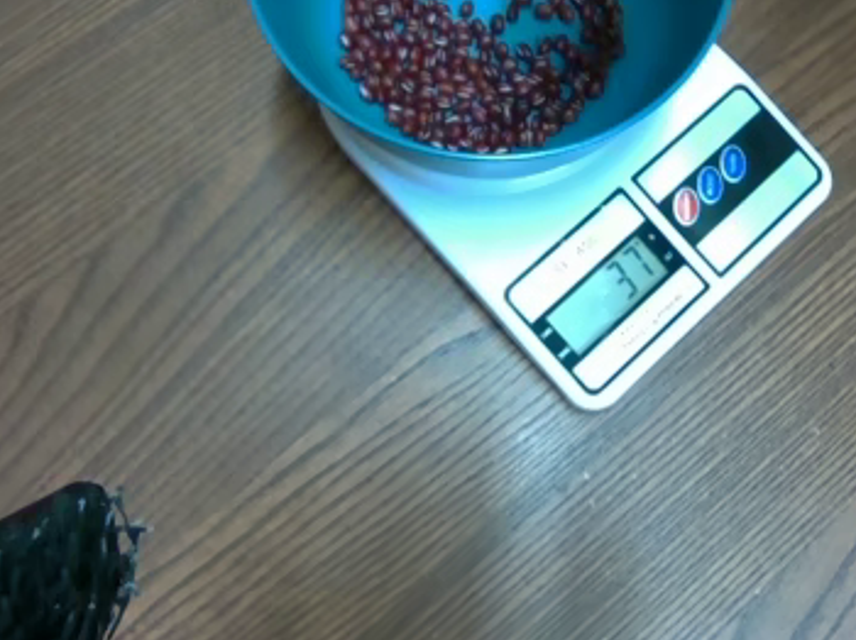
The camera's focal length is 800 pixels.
The separation between the fingertips and the white scale located at (600, 247) measures 0.23 metres.
